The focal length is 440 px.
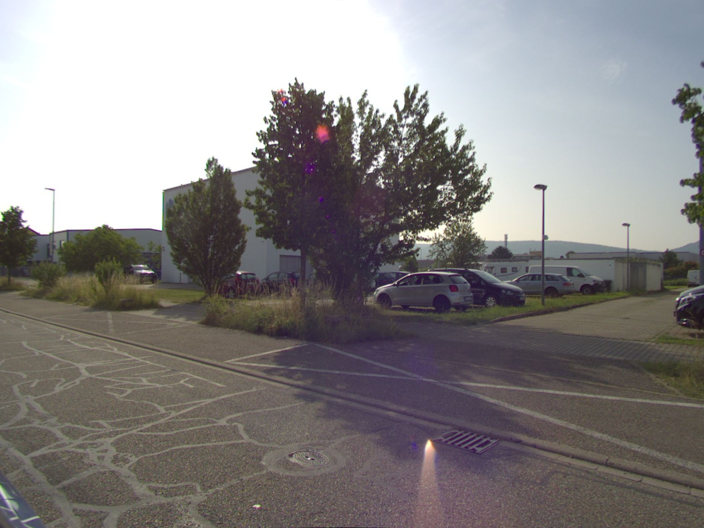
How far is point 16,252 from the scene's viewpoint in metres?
31.6

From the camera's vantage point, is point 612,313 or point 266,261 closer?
point 612,313

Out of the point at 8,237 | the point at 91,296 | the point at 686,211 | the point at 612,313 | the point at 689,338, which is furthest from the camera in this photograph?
the point at 8,237

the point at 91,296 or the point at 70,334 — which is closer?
the point at 70,334

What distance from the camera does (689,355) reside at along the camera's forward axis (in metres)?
7.67

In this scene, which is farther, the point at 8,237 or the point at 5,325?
the point at 8,237

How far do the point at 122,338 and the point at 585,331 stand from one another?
37.6 ft

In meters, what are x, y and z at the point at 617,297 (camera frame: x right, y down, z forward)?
(16.02, 1.94, 26.82)

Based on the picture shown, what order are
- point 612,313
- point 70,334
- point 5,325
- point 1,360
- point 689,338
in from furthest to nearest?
point 612,313, point 5,325, point 70,334, point 689,338, point 1,360

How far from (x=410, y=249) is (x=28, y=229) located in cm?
3315

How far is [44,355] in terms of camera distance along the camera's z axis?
8197 millimetres

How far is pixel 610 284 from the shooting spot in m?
31.2

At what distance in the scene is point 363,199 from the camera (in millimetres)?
12203

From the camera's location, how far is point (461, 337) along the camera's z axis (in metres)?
9.90

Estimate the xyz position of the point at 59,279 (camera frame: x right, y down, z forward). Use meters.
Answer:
(-17.29, 0.86, 25.62)

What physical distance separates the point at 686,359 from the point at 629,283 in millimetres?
29208

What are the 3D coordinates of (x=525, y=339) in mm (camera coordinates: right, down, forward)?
(3771, 1595, 9619)

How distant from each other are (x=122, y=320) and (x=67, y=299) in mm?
9421

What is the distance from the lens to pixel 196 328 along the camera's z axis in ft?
40.0

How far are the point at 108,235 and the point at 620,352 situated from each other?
51713 mm

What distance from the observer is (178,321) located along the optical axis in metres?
13.9

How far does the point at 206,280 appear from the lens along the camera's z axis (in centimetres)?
2063

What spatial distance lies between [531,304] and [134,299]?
1650 centimetres
